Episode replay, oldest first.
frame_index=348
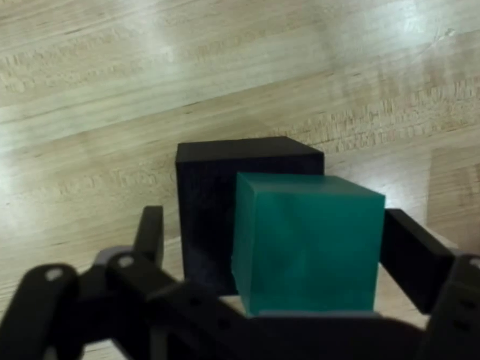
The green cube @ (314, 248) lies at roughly 0.14 m from the camera.
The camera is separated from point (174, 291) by 0.09 m.
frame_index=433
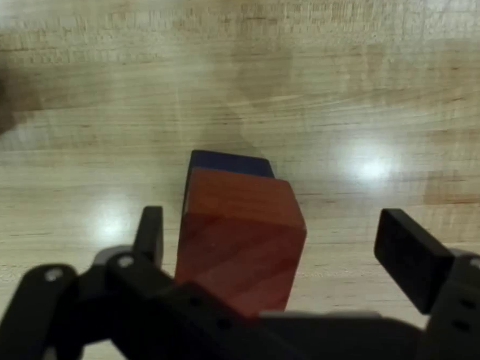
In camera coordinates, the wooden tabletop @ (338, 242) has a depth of 0.28 m.
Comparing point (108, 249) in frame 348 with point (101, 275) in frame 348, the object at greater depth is point (108, 249) in frame 348.
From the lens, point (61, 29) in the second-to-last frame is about 0.21 m away.
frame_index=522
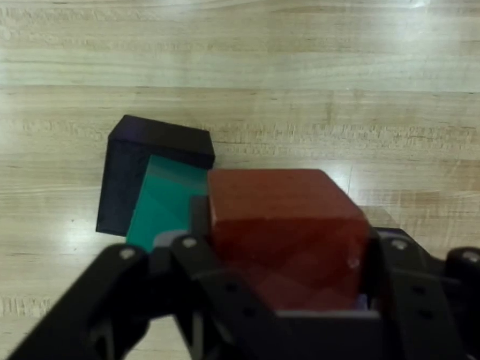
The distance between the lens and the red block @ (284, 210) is 0.13 m.
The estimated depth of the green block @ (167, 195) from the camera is 0.20 m.
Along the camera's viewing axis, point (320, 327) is 0.09 m out.
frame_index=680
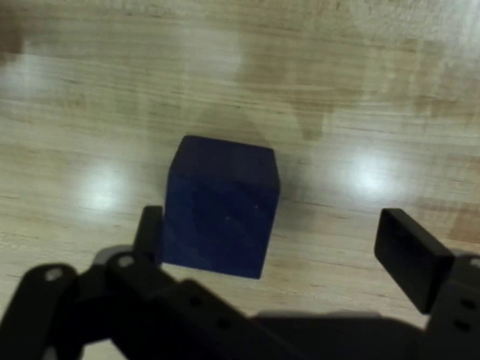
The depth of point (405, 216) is 0.15 m.
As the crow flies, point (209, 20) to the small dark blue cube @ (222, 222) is 0.10 m.
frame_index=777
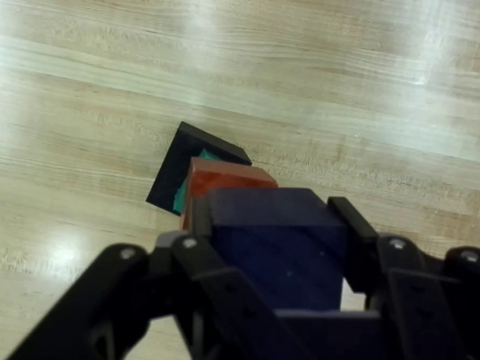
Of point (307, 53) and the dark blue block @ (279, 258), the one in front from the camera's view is the dark blue block @ (279, 258).
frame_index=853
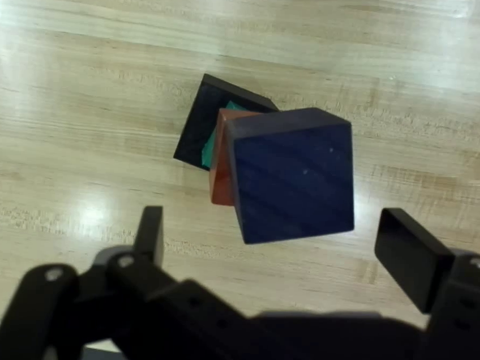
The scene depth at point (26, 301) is 0.09 m.
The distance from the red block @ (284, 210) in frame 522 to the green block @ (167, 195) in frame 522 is 0.08 m.
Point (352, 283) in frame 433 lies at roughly 0.29 m from the camera.
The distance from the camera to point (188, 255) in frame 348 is 0.18 m.
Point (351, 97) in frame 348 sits 0.24 m from the camera.
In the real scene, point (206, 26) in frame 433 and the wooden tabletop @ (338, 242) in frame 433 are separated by 0.17 m, point to point.
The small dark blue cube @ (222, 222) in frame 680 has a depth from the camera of 0.18 m.
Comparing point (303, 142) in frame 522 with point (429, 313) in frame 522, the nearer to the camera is point (429, 313) in frame 522.
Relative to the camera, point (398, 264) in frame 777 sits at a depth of 0.12 m.
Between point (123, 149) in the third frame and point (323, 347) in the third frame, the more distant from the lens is point (123, 149) in the third frame.
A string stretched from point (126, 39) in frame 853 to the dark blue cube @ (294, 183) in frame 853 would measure 0.25 m.
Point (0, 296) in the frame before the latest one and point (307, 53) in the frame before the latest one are 0.40 m apart.
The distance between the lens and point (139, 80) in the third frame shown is 0.28 m.
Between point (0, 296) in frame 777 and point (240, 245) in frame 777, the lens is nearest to point (240, 245) in frame 777.
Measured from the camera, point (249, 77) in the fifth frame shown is 0.37 m away.
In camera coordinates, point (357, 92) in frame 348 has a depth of 0.24 m.
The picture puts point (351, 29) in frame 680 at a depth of 0.19 m.
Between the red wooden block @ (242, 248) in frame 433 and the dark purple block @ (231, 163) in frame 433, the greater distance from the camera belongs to the dark purple block.
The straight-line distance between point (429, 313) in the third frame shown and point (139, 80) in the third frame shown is 0.25 m.
